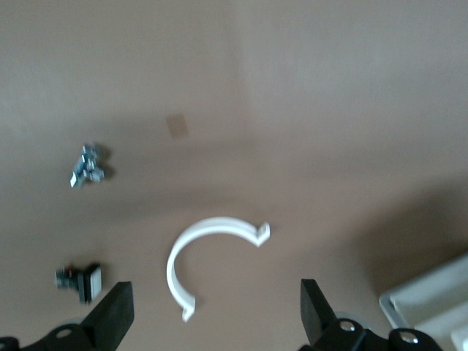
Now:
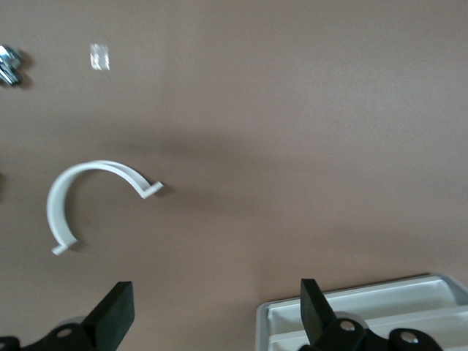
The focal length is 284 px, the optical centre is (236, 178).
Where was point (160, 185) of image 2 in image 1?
[268, 226]
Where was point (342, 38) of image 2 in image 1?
[409, 38]
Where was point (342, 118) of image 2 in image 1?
[422, 113]
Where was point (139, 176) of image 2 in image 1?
[245, 225]
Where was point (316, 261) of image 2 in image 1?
[422, 245]
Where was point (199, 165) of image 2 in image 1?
[298, 196]
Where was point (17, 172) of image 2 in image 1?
[122, 257]
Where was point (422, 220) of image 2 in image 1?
out of view
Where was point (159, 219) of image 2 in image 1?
[270, 255]
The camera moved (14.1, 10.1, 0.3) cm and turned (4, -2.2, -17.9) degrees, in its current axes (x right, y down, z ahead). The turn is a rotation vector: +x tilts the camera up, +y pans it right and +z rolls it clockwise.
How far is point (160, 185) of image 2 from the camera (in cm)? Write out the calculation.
Same point in image 1: (268, 226)
Lens distortion: small
With the camera's turn undone = (268, 226) rotated by (-4, 2.2, 17.9) degrees = (260, 256)
Shift in x = 260 - 160 = 100 px
Pixels from centre = 260 - 236 = 24 px
Depth = (focal length · move right - pixels from centre · move ahead) / shift = (284 · 14.1 - 24 · 0.3) / 100 = (4004.4 - 7.2) / 100 = 3997.2 / 100 = 40.0 cm
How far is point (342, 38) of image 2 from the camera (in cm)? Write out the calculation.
Same point in image 1: (409, 38)
Lens distortion: small
With the camera's turn undone = (409, 38) rotated by (-4, 2.2, 17.9) degrees = (452, 119)
Shift in x = 452 - 342 = 110 px
Pixels from centre = 452 - 236 = 216 px
Depth = (focal length · move right - pixels from centre · move ahead) / shift = (284 · 14.1 - 216 · 0.3) / 110 = (4004.4 - 64.8) / 110 = 3939.6 / 110 = 35.8 cm
